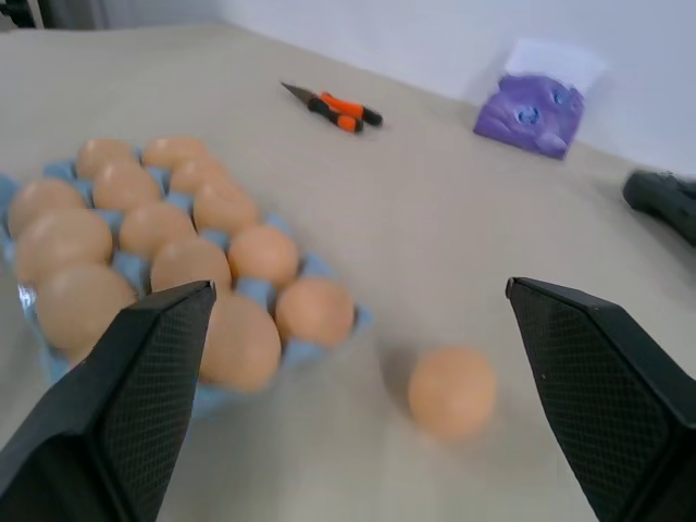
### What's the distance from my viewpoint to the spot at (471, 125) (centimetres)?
about 57.8 centimetres

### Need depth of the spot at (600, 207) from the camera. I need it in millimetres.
about 430 millimetres

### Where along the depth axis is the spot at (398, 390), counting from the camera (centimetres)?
about 20.7 centimetres

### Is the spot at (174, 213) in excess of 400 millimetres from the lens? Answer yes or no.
no

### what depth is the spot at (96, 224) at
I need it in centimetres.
about 21.1 centimetres

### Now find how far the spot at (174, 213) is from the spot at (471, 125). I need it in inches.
about 18.2 inches

